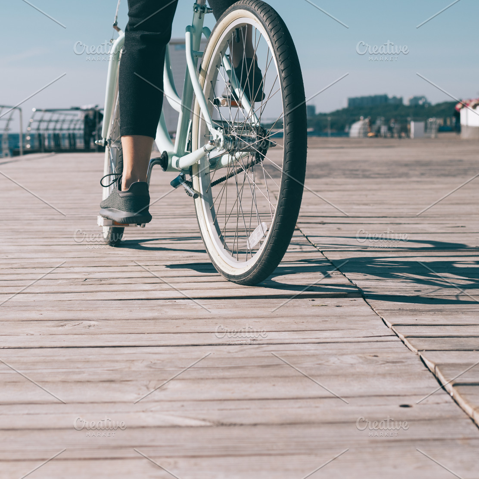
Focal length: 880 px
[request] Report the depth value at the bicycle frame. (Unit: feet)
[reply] 7.7
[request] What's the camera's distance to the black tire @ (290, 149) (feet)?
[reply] 6.2
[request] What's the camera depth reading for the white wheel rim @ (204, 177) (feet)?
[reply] 7.7
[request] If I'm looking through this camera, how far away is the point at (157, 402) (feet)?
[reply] 4.9
